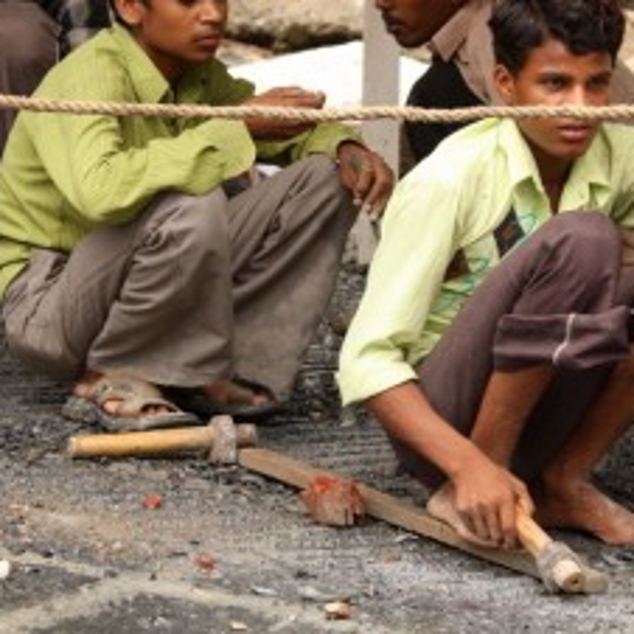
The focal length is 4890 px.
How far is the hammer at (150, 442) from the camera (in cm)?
922.7
